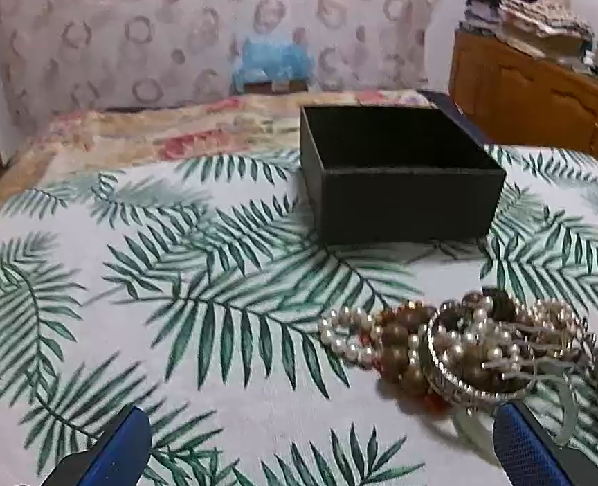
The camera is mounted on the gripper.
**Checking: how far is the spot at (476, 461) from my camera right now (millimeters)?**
161 millimeters

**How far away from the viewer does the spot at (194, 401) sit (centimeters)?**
19.1 centimeters

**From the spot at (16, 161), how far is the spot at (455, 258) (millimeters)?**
1261 millimeters

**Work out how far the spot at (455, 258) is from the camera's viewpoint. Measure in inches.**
10.9 inches

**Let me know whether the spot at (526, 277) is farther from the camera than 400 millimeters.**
no

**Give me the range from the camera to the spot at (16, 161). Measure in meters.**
1.058 meters

